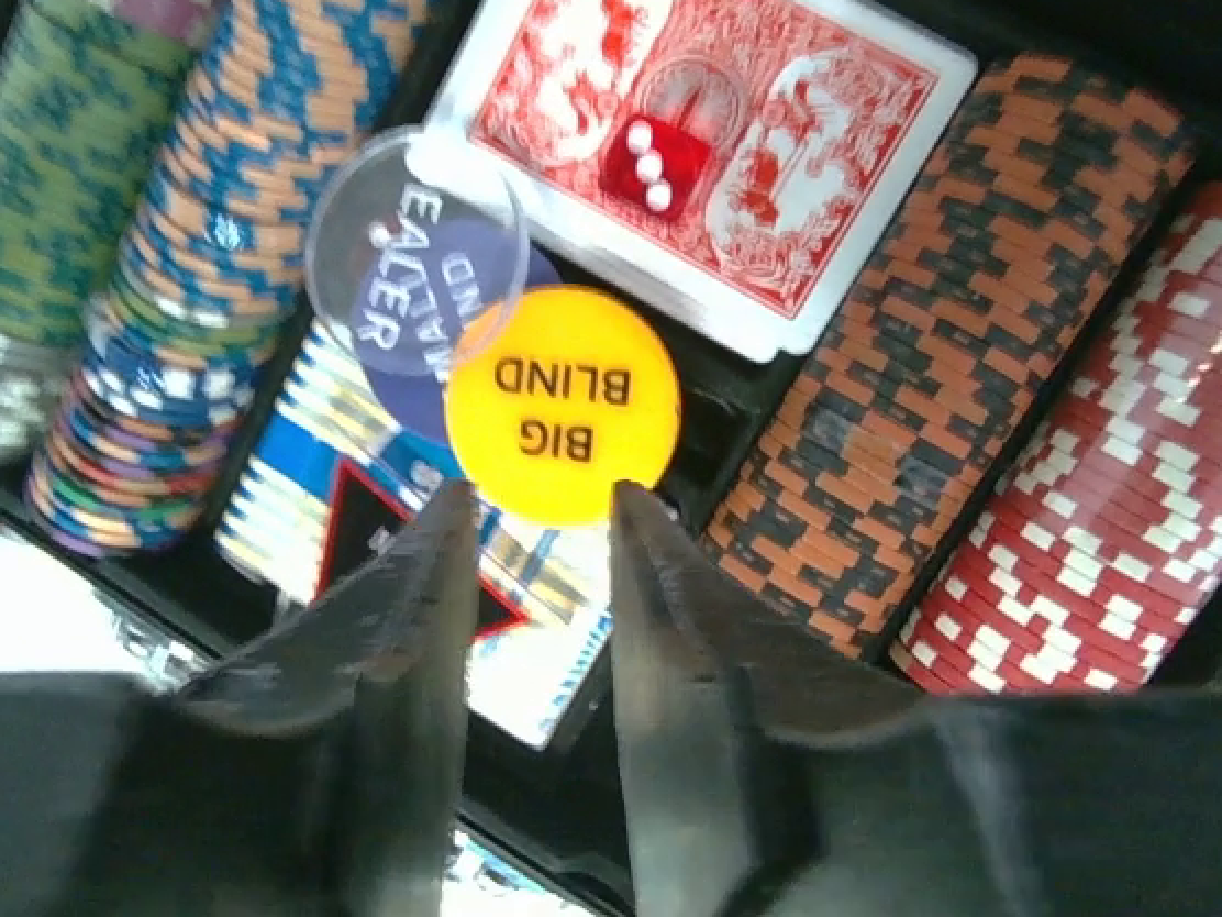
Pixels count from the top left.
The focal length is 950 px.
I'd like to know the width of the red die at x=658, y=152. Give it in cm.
1.7 centimetres

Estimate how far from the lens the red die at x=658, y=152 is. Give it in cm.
17.3 centimetres

